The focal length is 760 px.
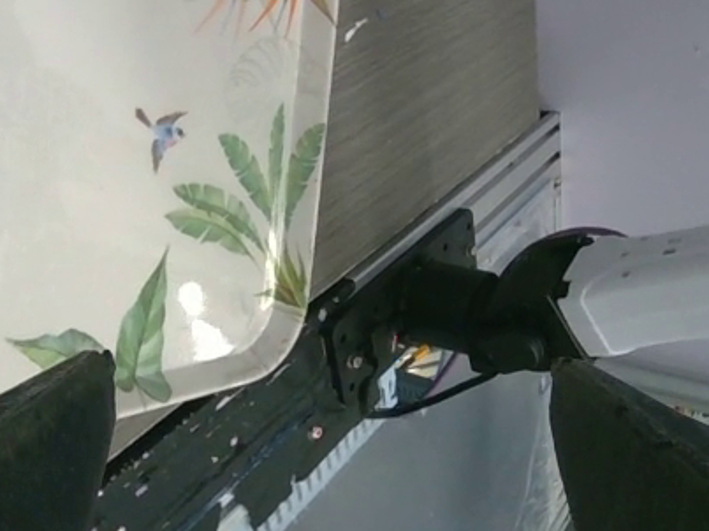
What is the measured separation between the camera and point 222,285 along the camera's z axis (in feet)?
1.352

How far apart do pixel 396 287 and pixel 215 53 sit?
9.20 inches

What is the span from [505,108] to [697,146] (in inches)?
7.29

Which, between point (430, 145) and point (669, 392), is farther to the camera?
point (669, 392)

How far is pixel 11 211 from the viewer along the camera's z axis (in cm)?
30.1

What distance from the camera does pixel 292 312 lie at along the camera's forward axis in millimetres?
452

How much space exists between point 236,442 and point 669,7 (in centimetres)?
51.6

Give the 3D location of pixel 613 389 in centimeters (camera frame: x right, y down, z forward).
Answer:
(3.9, 1.9, 11.6)

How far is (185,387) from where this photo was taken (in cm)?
38.8

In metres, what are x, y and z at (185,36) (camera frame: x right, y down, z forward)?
(-0.080, -0.109, 0.361)

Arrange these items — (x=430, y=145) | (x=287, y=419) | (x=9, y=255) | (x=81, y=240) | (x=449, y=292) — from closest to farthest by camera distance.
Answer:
(x=9, y=255), (x=81, y=240), (x=287, y=419), (x=449, y=292), (x=430, y=145)

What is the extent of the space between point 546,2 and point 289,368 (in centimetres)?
44.4

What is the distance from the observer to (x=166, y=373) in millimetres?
387

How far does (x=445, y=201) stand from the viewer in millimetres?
615

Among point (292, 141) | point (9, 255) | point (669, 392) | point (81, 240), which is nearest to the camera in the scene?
point (9, 255)

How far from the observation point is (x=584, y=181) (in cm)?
78.6

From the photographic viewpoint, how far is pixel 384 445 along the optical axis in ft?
1.953

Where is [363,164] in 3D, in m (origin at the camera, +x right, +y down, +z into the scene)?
(0.006, -0.068, 0.512)

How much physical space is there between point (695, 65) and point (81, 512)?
2.229 ft

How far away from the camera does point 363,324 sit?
1.714ft

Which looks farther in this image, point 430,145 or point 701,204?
point 701,204

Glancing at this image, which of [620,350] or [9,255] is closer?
[9,255]

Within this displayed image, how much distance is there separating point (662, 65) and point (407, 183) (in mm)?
293
